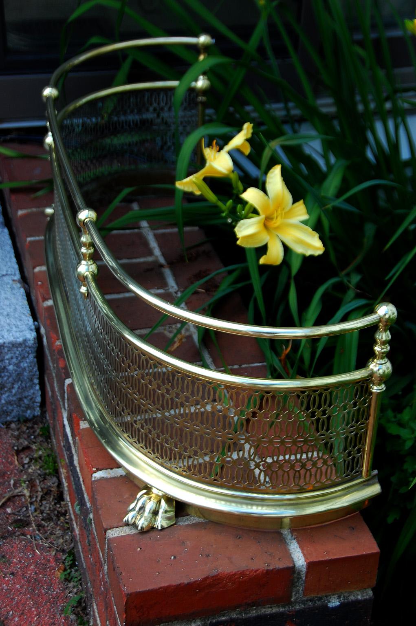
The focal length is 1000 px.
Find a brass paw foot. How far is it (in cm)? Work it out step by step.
Location: (150, 511)
Endpoints: (124, 518), (174, 505)
Span in the image = sqrt((174 - 124)^2 + (518 - 505)^2) = 52 px
Actual span ≈ 6.3 cm
Depth = focal length * actual span / span in the image = 1000 * 6.3 / 52 = 121.2 cm
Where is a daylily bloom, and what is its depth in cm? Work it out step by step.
Location: (277, 221)
Endpoints: (254, 188), (298, 253)
Span in the image = sqrt((298 - 254)^2 + (253 - 188)^2) = 78 px
Actual span ≈ 8.9 cm
Depth = focal length * actual span / span in the image = 1000 * 8.9 / 78 = 114.1 cm
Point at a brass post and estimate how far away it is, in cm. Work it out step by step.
Location: (378, 376)
Endpoints: (366, 476), (387, 302)
Span in the image = sqrt((387 - 366)^2 + (476 - 302)^2) = 175 px
Actual span ≈ 20.2 cm
Depth = focal length * actual span / span in the image = 1000 * 20.2 / 175 = 115.4 cm
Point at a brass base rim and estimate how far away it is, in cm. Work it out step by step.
Location: (180, 484)
Endpoints: (47, 274), (313, 524)
Span in the image = sqrt((313 - 47)^2 + (524 - 274)^2) = 365 px
Actual span ≈ 45.0 cm
Depth = focal length * actual span / span in the image = 1000 * 45.0 / 365 = 123.3 cm
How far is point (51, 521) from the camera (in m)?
1.541
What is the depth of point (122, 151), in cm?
174.9
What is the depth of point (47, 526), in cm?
153.1
